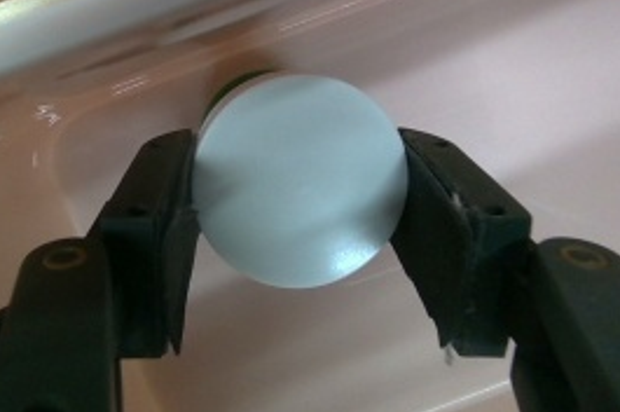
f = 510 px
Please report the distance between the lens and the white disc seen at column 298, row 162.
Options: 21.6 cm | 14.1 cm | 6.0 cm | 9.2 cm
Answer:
9.2 cm
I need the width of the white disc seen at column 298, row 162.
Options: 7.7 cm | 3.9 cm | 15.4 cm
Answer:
3.9 cm
